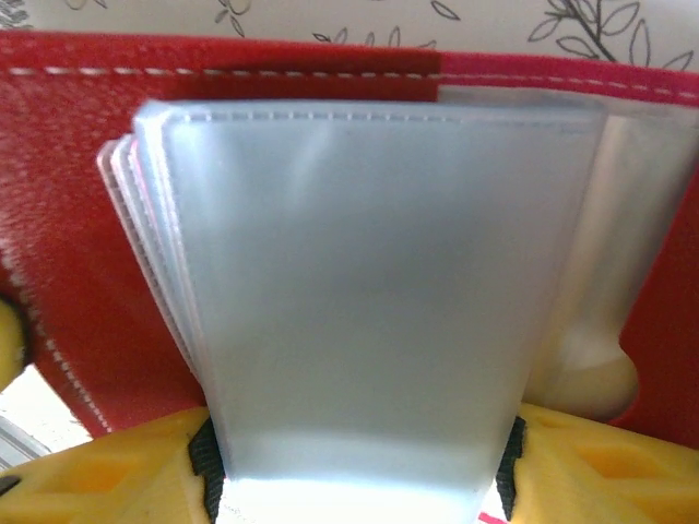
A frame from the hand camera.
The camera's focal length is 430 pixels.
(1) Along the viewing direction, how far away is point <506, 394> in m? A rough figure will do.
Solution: about 0.08 meters
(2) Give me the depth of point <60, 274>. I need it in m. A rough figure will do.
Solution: about 0.07 meters
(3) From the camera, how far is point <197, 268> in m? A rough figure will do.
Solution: about 0.06 meters
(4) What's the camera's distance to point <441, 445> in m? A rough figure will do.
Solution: about 0.08 meters
